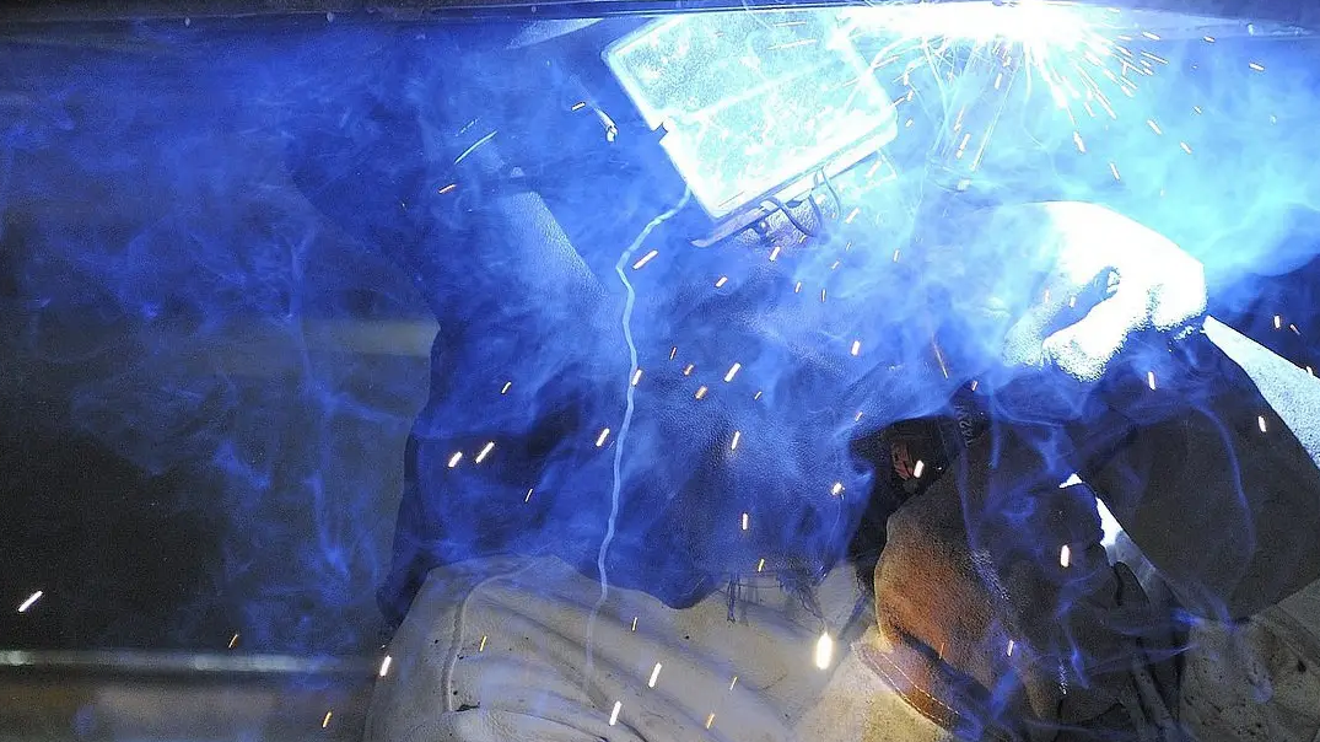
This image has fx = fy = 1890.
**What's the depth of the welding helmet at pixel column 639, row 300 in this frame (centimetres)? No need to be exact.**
The camera is 94 centimetres from the welding helmet at pixel column 639, row 300.

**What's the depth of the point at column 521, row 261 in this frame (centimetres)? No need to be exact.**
The camera is 95 centimetres from the point at column 521, row 261.

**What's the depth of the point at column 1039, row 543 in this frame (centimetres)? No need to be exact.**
The camera is 88 centimetres from the point at column 1039, row 543.

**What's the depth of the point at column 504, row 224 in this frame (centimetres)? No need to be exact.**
The camera is 94 centimetres from the point at column 504, row 224.

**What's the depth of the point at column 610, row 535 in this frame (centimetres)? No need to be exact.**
The camera is 98 centimetres from the point at column 610, row 535.

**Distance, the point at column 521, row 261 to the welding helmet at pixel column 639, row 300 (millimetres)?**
Roughly 64 millimetres.

